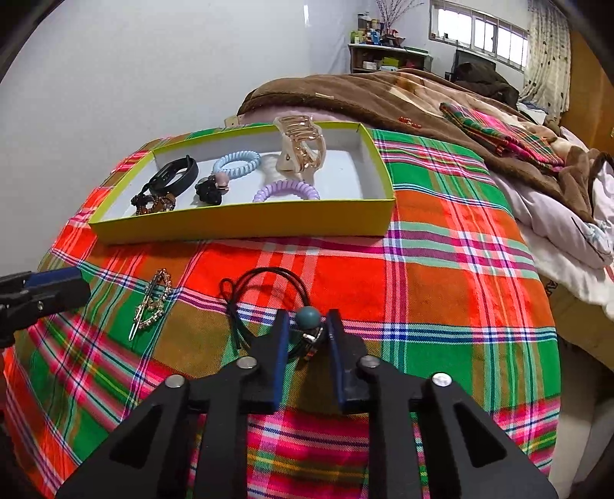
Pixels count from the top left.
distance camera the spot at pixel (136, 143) 69.7 cm
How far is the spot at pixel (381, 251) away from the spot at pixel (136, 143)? 103.0 cm
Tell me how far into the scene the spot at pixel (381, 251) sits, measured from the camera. 15.5 cm
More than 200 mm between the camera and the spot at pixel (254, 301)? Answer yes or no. no
